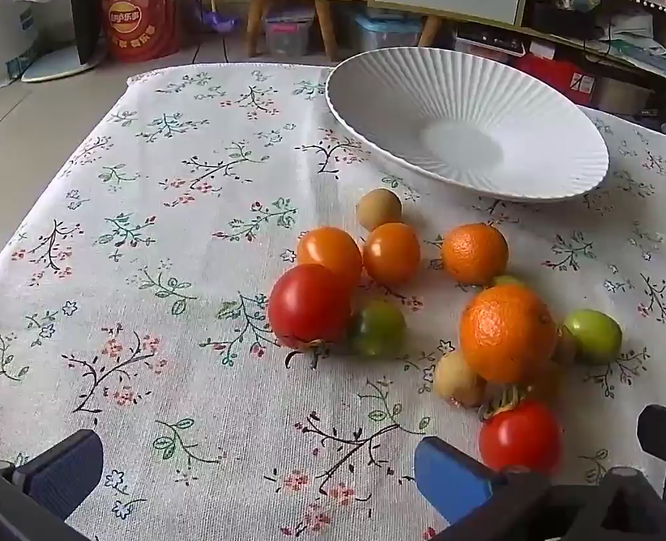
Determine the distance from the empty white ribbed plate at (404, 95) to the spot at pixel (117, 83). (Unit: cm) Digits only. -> 102.6
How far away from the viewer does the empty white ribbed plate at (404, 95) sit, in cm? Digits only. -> 36.6
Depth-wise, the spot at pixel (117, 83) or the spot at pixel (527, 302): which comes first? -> spot at pixel (527, 302)
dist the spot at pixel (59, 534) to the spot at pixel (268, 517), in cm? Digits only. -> 12.4
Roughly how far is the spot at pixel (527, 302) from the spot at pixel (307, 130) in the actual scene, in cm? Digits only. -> 22.6
